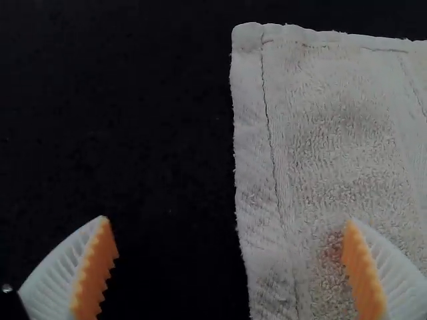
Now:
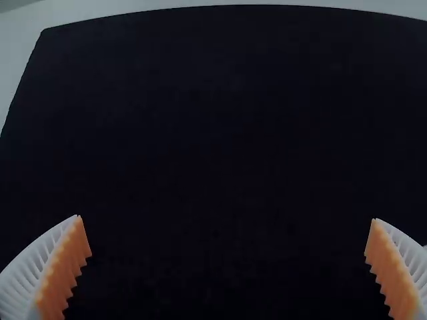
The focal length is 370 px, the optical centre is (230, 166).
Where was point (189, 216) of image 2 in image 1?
[155, 205]
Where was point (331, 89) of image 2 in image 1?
out of view
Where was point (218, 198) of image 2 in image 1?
[225, 151]
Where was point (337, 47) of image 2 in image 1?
out of view
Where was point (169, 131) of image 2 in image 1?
[124, 13]
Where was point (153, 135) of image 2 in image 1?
[93, 25]
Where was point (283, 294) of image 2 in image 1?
out of view
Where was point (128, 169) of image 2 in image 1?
[37, 98]
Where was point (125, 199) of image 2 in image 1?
[23, 168]
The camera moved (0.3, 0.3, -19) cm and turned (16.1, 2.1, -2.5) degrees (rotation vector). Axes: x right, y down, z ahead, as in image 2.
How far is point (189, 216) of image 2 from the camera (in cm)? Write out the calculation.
In image 1: (155, 205)
Lens distortion: small
Without the rotation = (155, 205) rotated by (-16.1, -2.1, 2.5) degrees = (131, 313)
Parallax in y = 313 - 216 = 97 px
Pixels from centre = 313 - 166 = 147 px
Depth = (focal length · move down - pixels from centre · move ahead) / parallax = (370 · 0.3 - 147 · (-19)) / 97 = (111 - (-2793)) / 97 = 2904 / 97 = 29.9 cm
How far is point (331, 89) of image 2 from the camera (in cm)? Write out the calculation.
In image 1: out of view, so can't triangulate
Depth by eye ≈ 44.6 cm
